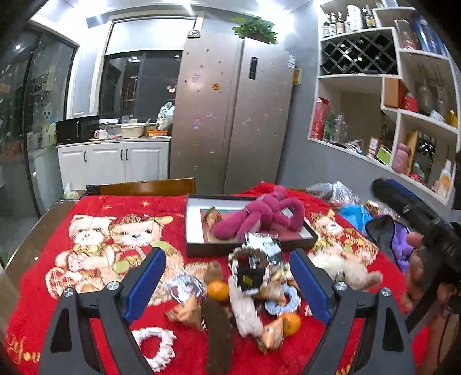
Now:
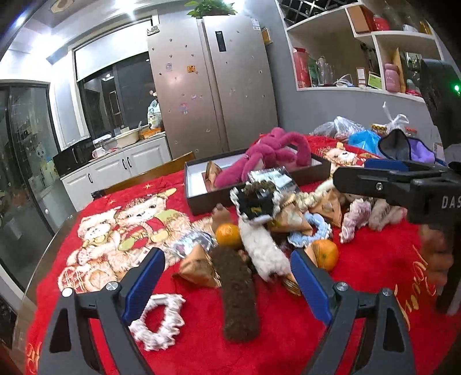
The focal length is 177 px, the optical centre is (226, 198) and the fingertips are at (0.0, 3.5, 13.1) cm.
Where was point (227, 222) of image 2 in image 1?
[219, 278]
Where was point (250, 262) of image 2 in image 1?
[233, 320]
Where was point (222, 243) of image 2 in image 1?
[212, 298]
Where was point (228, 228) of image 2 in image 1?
[220, 285]
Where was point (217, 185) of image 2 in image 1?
[214, 233]
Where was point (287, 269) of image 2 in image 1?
[260, 333]
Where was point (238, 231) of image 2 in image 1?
[228, 291]
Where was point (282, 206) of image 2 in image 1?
[269, 282]
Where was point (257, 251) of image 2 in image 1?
[241, 316]
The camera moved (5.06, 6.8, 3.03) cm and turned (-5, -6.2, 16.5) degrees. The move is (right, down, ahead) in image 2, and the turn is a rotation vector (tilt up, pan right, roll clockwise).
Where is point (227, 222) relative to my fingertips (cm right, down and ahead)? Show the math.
Same point in image 1: (219, 278)
Lens distortion: too large to triangulate
Estimated depth ≈ 25.4 cm
Right of the camera = (x - centre x) * depth / focal length = (227 - 226) * 25.4 / 177 = 0.1 cm
Down from the camera = (y - centre y) * depth / focal length = (222 - 198) * 25.4 / 177 = 3.4 cm
From the fingertips = (right, down, depth) - fingertips = (0.1, 3.4, 25.4) - (0.0, 3.5, 13.1) = (0.1, -0.1, 12.3) cm
Would the fingertips close on that exact spot? no
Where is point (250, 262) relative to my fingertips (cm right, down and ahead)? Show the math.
Same point in image 1: (233, 320)
Lens distortion: too large to triangulate
Estimated depth ≈ 18.9 cm
Right of the camera ≈ 2.7 cm
Down from the camera ≈ 7.1 cm
From the fingertips = (right, down, depth) - fingertips = (2.7, 7.1, 18.9) - (0.0, 3.5, 13.1) = (2.7, 3.6, 5.8) cm
Would the fingertips close on that exact spot? no
